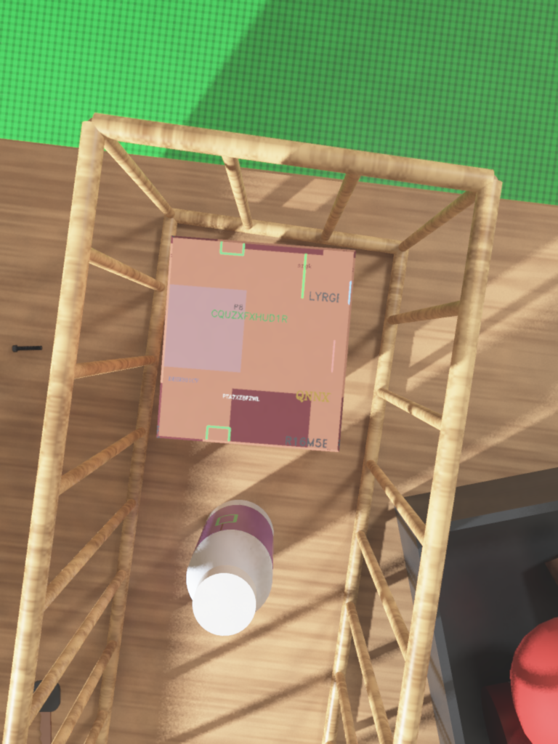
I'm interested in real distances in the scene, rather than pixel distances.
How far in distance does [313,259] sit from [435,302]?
241 millimetres

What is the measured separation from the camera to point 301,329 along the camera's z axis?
0.253 m

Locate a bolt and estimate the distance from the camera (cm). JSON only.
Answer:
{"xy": [25, 348], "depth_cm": 47.4}

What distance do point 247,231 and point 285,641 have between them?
0.868 ft

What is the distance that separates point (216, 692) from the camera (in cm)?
48.7

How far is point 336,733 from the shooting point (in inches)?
18.88

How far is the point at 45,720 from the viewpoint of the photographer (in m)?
0.485

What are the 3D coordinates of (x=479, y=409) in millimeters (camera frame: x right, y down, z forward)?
(128, 24, 480)

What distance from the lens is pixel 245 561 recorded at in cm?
37.7

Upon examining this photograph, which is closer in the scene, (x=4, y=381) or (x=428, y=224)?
(x=428, y=224)

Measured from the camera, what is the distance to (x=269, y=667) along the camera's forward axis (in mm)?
487

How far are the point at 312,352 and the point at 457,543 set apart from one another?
0.903 feet

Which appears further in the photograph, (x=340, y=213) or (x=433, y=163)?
(x=340, y=213)

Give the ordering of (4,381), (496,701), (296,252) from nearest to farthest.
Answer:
(296,252)
(496,701)
(4,381)

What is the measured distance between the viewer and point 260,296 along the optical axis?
0.253 m

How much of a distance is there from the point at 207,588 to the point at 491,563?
21.3 centimetres

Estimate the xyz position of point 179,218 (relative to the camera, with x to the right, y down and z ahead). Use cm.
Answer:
(-6.2, -9.5, 46.5)

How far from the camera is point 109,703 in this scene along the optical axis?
0.478m
